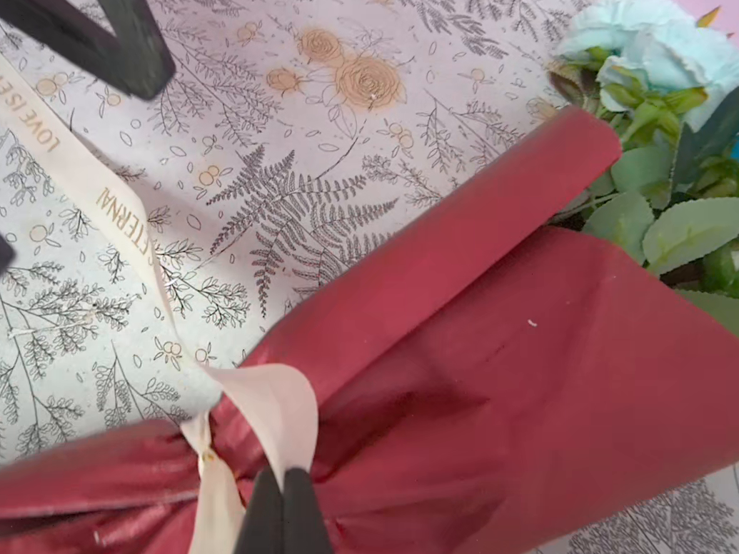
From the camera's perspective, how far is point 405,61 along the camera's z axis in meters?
0.325

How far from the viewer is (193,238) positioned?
24.8 centimetres

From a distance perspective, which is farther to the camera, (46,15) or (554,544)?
(554,544)

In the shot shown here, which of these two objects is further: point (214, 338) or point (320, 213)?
point (320, 213)

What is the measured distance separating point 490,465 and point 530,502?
0.019 m

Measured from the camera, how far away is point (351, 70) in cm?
31.2

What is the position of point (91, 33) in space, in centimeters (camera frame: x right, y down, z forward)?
(-7.1, -5.8, 10.7)

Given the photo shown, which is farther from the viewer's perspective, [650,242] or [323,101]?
[323,101]

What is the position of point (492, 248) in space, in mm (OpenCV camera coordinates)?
(47, -12, 208)

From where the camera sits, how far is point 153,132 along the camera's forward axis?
26.3 cm

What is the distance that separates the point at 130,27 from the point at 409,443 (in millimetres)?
158

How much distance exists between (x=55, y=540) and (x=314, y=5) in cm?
32.3

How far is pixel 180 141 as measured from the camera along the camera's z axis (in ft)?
0.870

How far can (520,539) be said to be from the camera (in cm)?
20.0

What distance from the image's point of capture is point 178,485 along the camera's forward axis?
0.173m

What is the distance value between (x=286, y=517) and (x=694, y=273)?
28.2cm

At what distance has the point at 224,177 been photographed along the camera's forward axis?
0.868 feet
